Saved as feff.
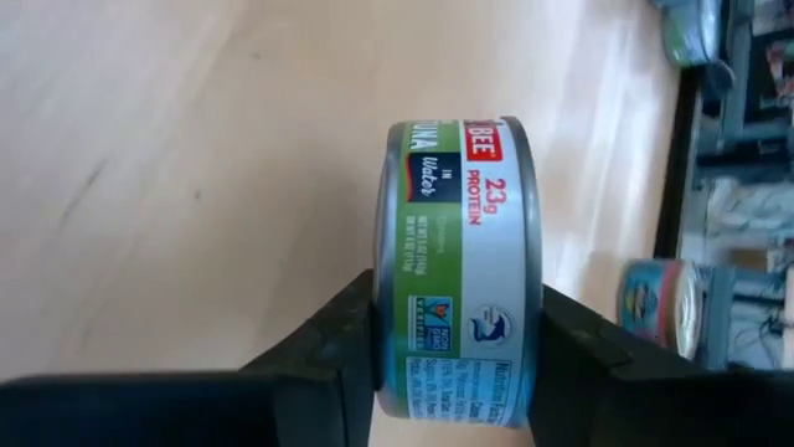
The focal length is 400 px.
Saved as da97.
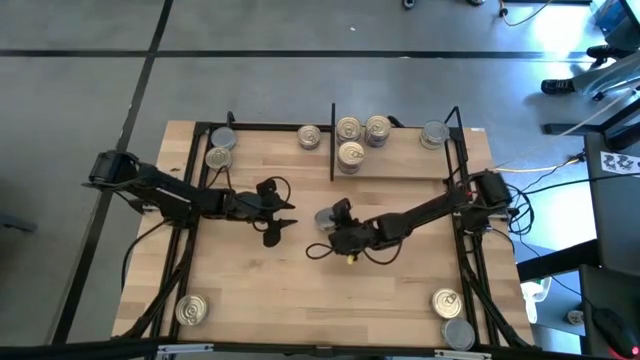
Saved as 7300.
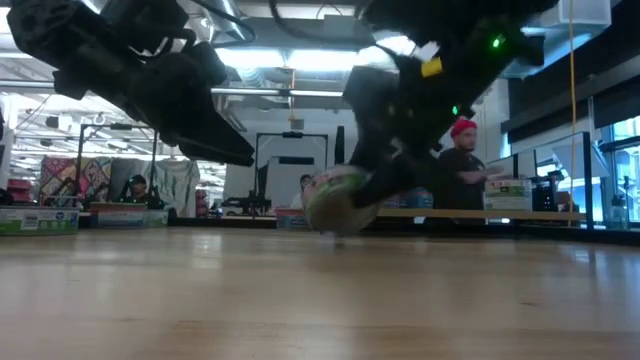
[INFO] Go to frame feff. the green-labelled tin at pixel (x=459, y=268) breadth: 3.3 centimetres
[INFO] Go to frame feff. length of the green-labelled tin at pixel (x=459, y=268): 6.9 centimetres
